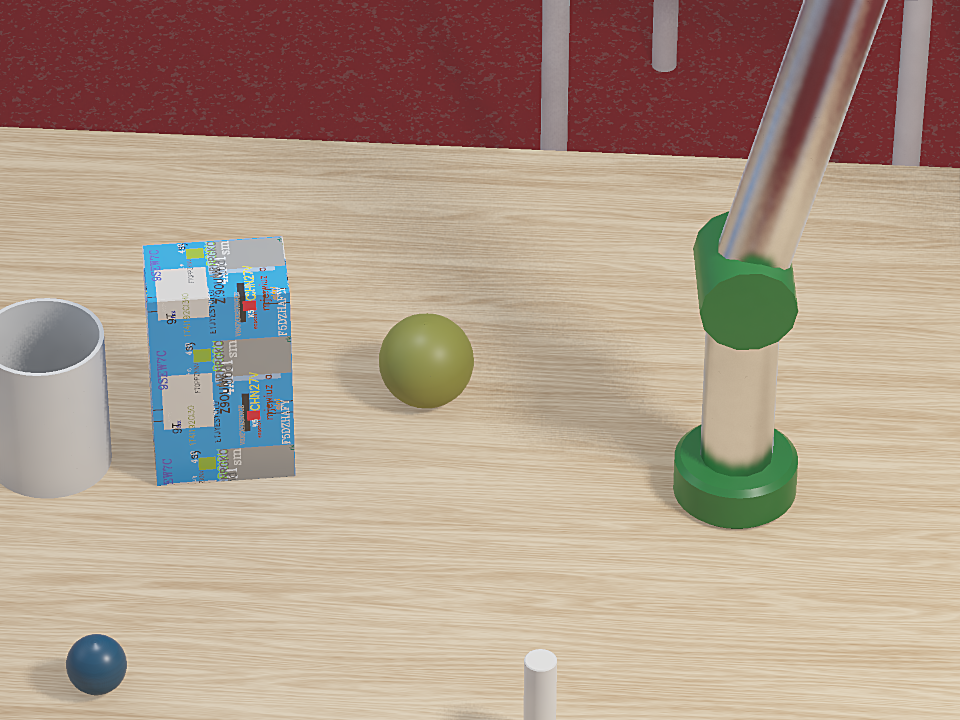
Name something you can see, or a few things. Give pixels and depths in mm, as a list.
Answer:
- ball (96,664): 2889 mm

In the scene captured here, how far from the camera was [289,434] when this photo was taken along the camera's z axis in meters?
3.061

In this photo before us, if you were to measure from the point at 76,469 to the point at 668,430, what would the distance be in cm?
41.4

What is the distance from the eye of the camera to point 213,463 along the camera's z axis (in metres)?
3.070

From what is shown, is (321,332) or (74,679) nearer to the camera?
(74,679)

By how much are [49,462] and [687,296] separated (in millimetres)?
499

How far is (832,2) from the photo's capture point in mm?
2795

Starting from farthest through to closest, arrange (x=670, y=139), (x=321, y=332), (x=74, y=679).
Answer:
(x=670, y=139)
(x=321, y=332)
(x=74, y=679)

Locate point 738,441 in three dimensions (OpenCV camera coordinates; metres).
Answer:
(0.174, 0.055, 3.014)

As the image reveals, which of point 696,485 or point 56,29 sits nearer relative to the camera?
point 696,485

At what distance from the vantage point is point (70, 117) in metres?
4.999

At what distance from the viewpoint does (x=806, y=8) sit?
110.83 inches

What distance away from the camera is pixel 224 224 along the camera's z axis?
330.9cm

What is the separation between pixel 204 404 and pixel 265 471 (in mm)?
75

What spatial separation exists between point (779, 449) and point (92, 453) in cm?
47.0

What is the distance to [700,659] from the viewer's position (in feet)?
9.656

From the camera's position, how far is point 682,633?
296.3 cm

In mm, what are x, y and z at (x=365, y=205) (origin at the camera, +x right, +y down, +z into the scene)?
(-85, -115, 3328)
